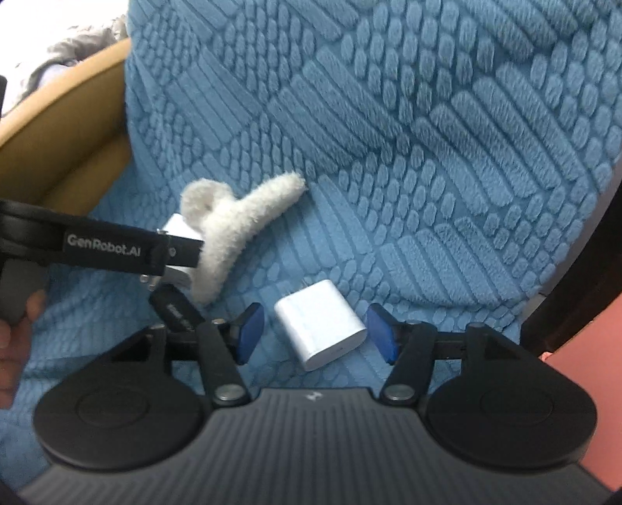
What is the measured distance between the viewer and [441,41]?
99 mm

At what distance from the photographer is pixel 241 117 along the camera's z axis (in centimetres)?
18.5

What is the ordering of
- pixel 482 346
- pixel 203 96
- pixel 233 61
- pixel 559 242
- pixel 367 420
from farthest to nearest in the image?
pixel 203 96, pixel 233 61, pixel 559 242, pixel 482 346, pixel 367 420

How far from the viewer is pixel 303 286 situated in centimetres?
20.7

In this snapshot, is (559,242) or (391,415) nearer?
(391,415)

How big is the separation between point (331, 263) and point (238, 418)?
0.162 m

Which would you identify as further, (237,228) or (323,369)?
(237,228)

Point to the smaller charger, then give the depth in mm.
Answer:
[321, 324], 162 mm

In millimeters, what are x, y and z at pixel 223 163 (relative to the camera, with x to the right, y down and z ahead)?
(-71, -56, 209)

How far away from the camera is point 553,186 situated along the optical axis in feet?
0.347

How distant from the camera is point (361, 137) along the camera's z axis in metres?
0.160

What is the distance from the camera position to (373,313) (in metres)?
0.119

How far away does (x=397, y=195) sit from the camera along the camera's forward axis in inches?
6.69

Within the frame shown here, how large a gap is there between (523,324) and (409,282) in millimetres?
95

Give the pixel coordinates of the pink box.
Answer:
[583, 373]

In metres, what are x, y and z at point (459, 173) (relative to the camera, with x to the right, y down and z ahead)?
(0.077, -0.033, 0.137)

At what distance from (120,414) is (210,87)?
203mm

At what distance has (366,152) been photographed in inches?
6.56

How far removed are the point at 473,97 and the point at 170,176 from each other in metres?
0.238
